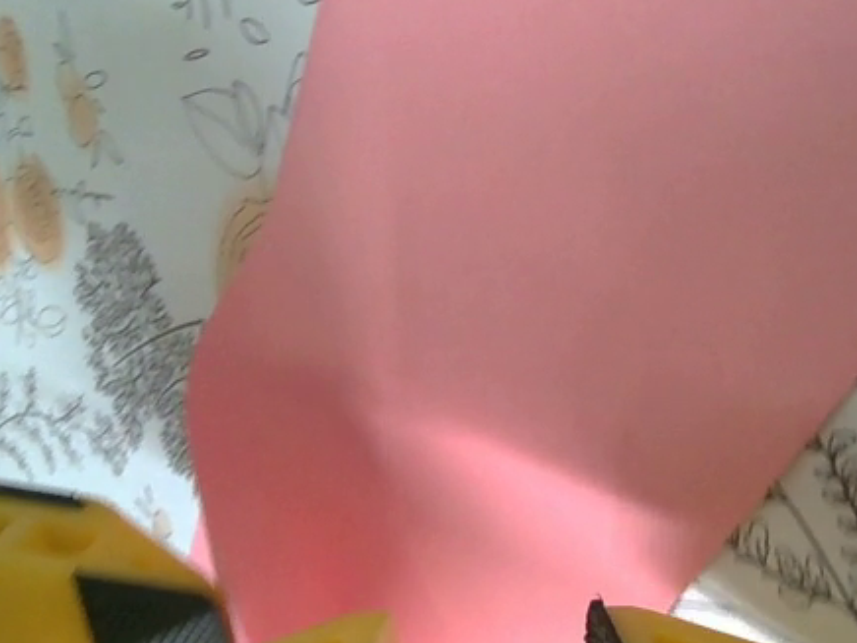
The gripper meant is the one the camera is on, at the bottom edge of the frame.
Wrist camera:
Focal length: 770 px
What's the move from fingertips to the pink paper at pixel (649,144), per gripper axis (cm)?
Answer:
1.8 cm to the right, 5.5 cm up and 2.3 cm forward to reach the pink paper.
